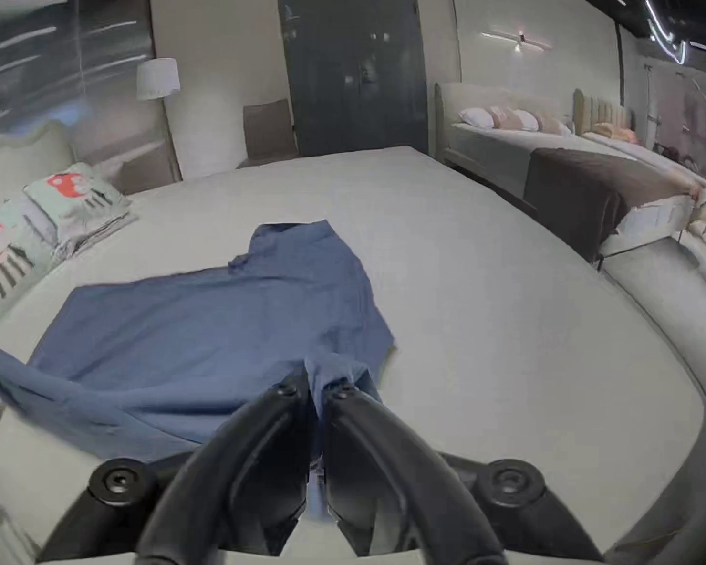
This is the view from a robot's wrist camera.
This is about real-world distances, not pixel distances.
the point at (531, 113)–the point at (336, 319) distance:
3.26 meters
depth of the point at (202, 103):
2.02 meters
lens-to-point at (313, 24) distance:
1.78 meters
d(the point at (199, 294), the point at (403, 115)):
2.86 meters
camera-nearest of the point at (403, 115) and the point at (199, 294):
the point at (199, 294)
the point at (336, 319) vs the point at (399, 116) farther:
the point at (399, 116)
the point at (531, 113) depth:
2.16 meters
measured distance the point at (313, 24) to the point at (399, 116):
1.32 meters
